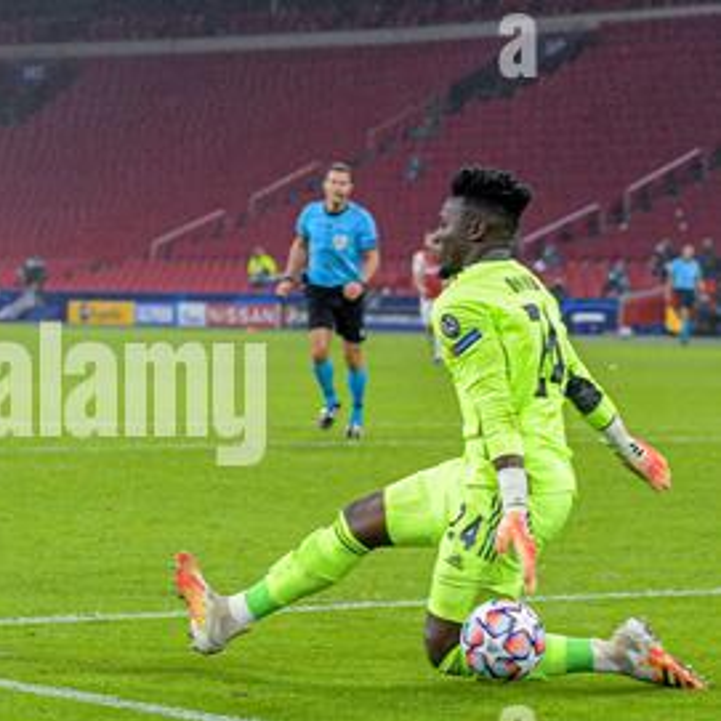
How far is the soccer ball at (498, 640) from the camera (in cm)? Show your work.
Edges: (460, 640), (546, 640)
True span ≈ 30.5 cm
Apparent span = 546 - 460 = 86 px
Focal length ≈ 2470 px
Depth = focal length × true span / apparent span = 2470 × 30.5 / 86 = 876.0 cm
